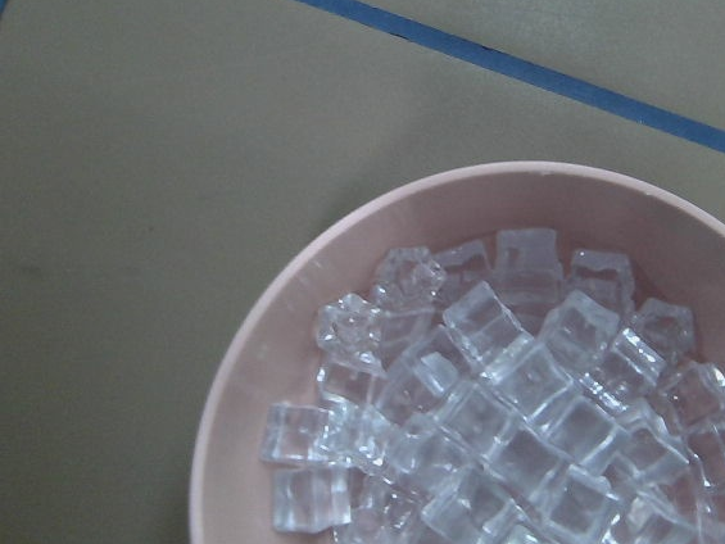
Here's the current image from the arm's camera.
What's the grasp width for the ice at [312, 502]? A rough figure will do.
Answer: 3 cm
